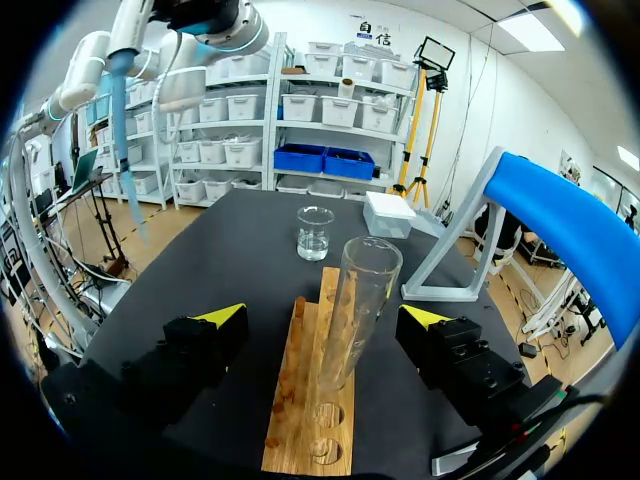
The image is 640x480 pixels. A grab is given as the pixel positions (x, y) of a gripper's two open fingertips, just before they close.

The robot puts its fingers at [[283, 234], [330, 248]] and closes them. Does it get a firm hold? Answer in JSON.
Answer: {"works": false, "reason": "slips"}

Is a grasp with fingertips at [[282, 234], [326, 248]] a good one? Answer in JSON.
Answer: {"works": false, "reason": "slips"}

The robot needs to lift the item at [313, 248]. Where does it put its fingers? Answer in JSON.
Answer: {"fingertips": [[291, 227], [337, 231]]}

